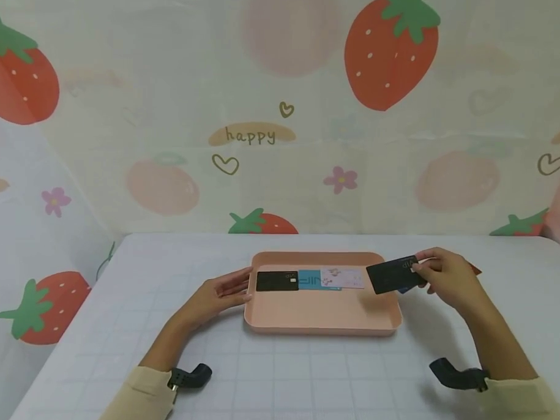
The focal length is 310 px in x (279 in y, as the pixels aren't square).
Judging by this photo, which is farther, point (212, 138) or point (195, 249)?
point (195, 249)

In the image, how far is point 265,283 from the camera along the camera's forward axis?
64.2cm

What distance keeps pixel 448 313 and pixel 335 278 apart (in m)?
0.208

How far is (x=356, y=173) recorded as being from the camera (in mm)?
649

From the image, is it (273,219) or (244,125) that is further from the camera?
(273,219)

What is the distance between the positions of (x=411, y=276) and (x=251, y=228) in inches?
14.77

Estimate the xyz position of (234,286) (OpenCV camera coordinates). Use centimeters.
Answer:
(-8.9, 16.5, 60.8)

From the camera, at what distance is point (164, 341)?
488mm

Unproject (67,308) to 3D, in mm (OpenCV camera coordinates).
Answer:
(-447, 230, 651)

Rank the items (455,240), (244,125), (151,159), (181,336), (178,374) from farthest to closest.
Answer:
(455,240)
(151,159)
(244,125)
(181,336)
(178,374)

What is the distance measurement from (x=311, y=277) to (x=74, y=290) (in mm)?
508

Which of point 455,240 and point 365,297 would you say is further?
point 455,240

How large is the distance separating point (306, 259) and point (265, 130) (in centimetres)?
31.5

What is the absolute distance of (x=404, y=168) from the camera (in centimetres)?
63.0

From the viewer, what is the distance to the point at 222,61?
498 mm

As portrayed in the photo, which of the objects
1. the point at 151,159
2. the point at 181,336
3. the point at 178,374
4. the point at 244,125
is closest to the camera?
the point at 178,374

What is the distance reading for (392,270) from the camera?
544mm

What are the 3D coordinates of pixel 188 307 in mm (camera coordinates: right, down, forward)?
(-156, 185, 533)

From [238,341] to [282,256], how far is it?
0.711ft

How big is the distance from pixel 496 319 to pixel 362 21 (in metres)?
0.488

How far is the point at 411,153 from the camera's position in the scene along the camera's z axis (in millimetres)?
605

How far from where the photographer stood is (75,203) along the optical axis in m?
0.691

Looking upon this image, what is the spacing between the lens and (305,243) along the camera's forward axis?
71.5cm
